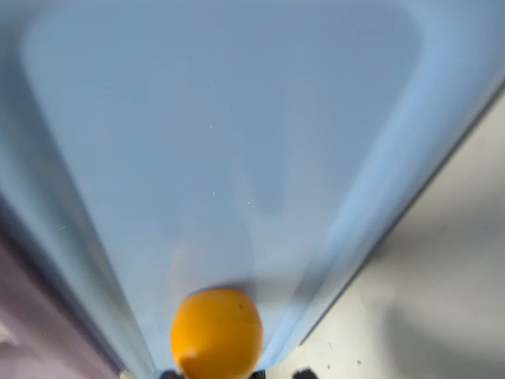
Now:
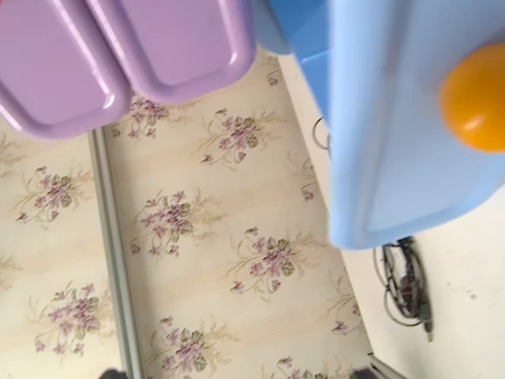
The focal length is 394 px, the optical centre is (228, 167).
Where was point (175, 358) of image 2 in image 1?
out of view
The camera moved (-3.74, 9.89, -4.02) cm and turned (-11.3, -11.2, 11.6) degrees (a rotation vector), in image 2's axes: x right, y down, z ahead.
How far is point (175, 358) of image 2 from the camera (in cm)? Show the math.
In image 1: out of view, so can't triangulate
Estimated depth ≈ 67.9 cm
